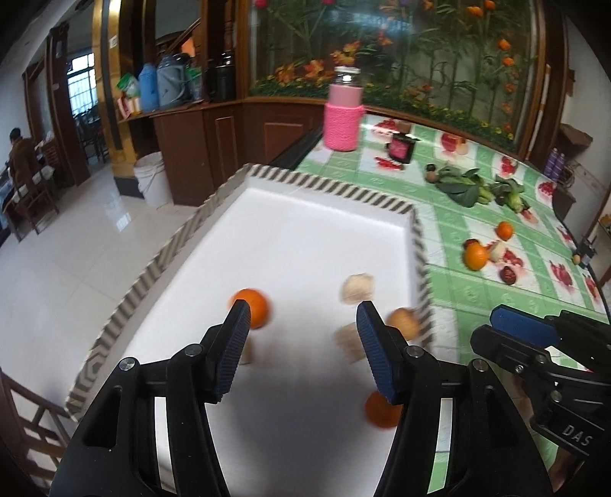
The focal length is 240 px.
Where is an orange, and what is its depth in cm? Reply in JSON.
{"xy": [259, 307], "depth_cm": 16.4}
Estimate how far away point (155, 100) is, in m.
1.060
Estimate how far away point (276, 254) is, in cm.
23.2
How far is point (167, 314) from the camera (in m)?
0.169
